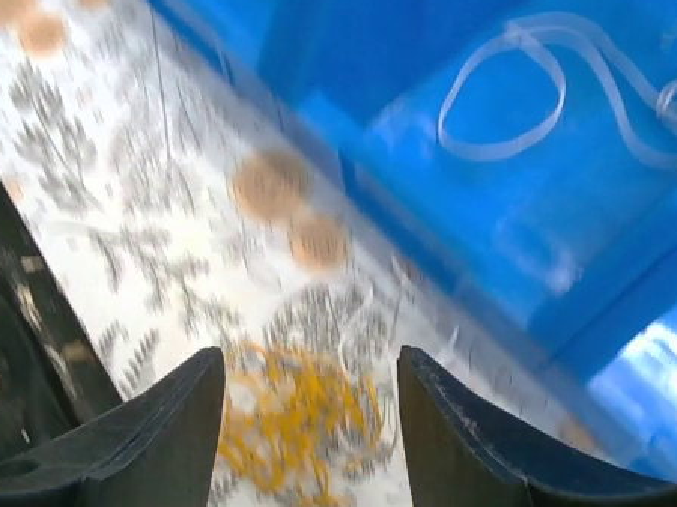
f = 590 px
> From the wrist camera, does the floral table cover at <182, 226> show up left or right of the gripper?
Confirmed: left.
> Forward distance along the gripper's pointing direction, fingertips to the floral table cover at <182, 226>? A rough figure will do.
Still 13 centimetres.
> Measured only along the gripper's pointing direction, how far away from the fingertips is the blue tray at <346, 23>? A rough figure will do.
Approximately 14 centimetres.
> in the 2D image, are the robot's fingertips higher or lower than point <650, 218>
The robot's fingertips are lower in the 2D image.
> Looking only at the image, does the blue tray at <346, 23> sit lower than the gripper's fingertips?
No.
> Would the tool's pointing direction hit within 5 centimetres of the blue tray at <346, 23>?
yes
